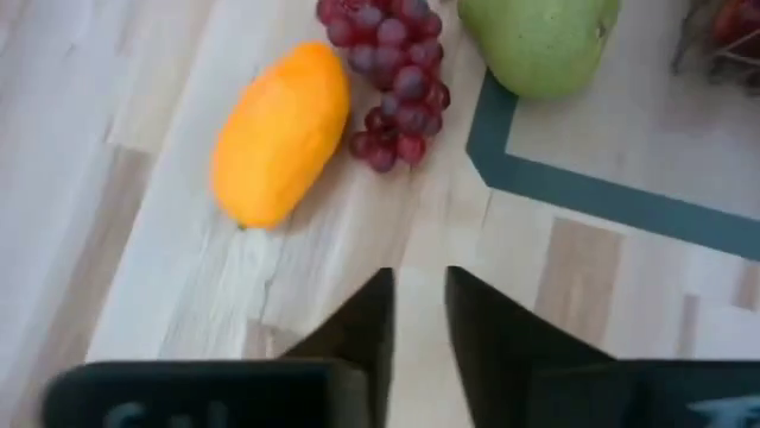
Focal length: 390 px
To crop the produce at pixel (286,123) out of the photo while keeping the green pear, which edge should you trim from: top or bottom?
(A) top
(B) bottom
(B)
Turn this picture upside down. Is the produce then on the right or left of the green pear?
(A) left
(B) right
(B)
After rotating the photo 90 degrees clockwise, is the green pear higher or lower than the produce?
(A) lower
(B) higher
(A)
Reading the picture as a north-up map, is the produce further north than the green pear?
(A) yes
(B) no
(B)
